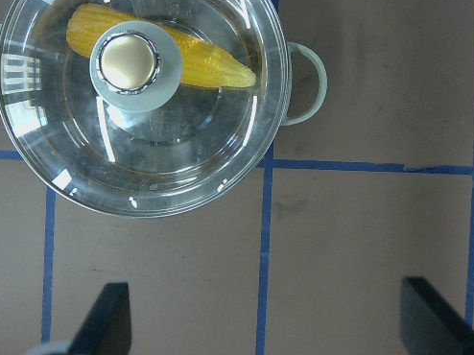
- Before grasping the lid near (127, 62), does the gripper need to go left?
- Yes.
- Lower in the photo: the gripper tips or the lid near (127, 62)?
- The gripper tips.
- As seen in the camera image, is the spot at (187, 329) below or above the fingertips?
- Below.
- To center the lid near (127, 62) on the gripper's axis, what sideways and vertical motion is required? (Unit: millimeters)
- Left: 82 mm / up: 87 mm.
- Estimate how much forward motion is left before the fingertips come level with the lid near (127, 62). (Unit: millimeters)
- 154 mm.
